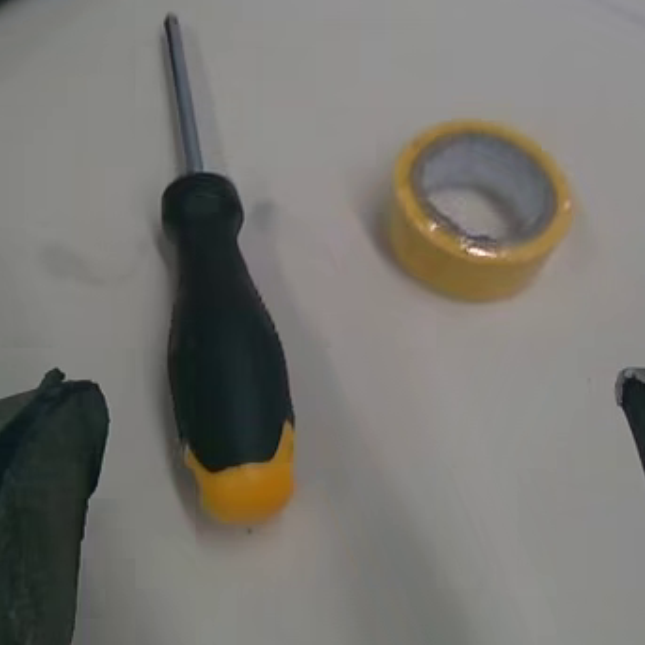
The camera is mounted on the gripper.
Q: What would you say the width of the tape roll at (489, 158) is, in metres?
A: That'd be about 0.05 metres.
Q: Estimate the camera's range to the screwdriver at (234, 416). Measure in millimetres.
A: The screwdriver at (234, 416) sits about 147 millimetres away.
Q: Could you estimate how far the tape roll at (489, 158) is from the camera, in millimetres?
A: It's about 198 millimetres away.
